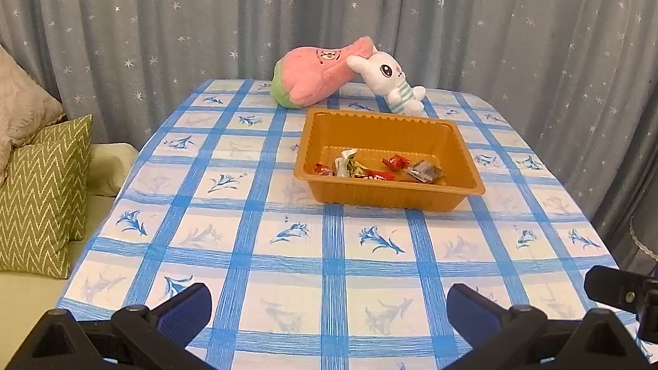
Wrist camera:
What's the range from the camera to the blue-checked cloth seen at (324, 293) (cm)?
It's 40.7 cm away.
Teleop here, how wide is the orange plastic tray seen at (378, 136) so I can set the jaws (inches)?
Around 10.7 in, I'd say.
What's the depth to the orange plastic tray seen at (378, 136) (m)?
Maybe 0.647 m.
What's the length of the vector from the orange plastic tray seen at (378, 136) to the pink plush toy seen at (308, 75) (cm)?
roughly 21.1 cm
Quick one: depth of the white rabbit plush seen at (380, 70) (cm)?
71.4 cm, roughly.
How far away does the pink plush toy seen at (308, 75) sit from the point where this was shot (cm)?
Its depth is about 72.4 cm.
